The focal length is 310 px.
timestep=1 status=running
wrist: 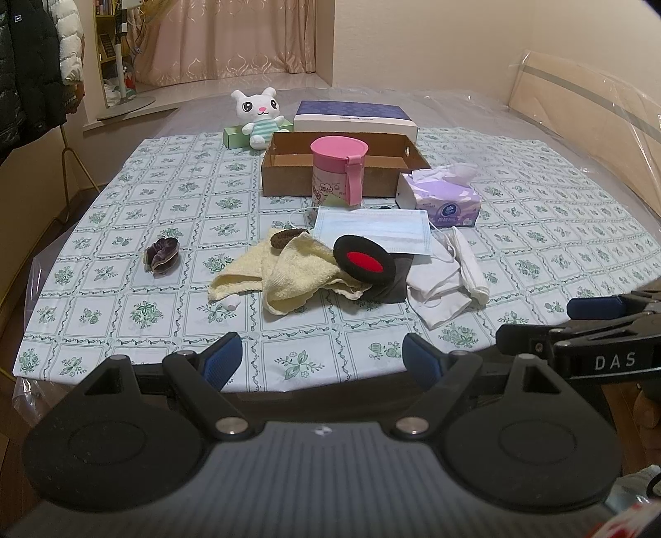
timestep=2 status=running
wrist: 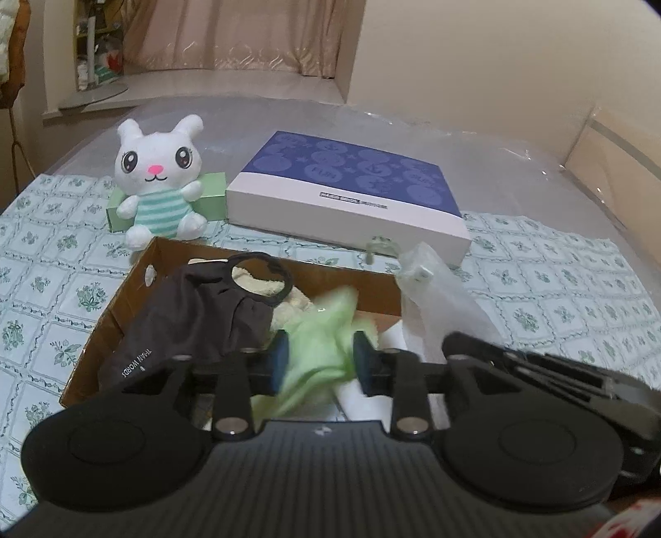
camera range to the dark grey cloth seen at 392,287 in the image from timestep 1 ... 39.8 centimeters
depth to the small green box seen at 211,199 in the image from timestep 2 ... 41.7 centimeters
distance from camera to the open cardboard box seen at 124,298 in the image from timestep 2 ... 25.4 centimeters
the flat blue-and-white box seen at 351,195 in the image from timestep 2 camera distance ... 44.1 centimeters
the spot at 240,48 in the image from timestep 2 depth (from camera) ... 146.9 centimeters
